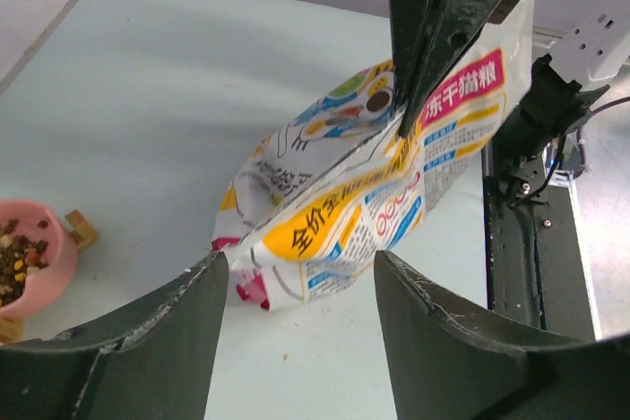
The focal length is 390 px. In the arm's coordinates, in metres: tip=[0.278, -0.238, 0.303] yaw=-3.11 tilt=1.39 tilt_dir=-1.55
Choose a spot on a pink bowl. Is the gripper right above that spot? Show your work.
Pink bowl: pixel (46, 282)
Going straight down, the gripper lands at: (288, 368)
Gap right in the image ≈ -0.242 m
Gap up in the image ≈ 0.070 m
Image right, in the arm's axes = (cos(yaw), sin(yaw)) = (cos(-3.11), sin(-3.11)) = (-1.000, -0.032)
Image up, in the arm's axes = (-sin(yaw), cos(yaw)) = (0.032, -1.000)
Move = gap right × image right + gap up × image up = -0.242 × (-1.000, -0.032) + 0.070 × (0.032, -1.000) = (0.244, -0.062) m
Goal = tip + move = (0.278, -0.238) + (0.244, -0.062) = (0.522, -0.300) m
Length of the move = √(0.244² + (-0.062)²) = 0.252 m
Lined up (within 0.02 m)? 0.252 ≥ 0.02, so no
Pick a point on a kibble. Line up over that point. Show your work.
Kibble: pixel (1, 257)
Going straight down, the gripper lands at: (288, 368)
Gap right in the image ≈ -0.301 m
Gap up in the image ≈ 0.100 m
Image right, in the arm's axes = (cos(yaw), sin(yaw)) = (cos(-3.11), sin(-3.11)) = (-1.000, -0.032)
Image up, in the arm's axes = (-sin(yaw), cos(yaw)) = (0.032, -1.000)
Move = gap right × image right + gap up × image up = -0.301 × (-1.000, -0.032) + 0.100 × (0.032, -1.000) = (0.304, -0.090) m
Goal = tip + move = (0.278, -0.238) + (0.304, -0.090) = (0.582, -0.328) m
Length of the move = √(0.304² + (-0.090)²) = 0.317 m
Lined up already (within 0.02 m)? 0.317 ≥ 0.02, so no
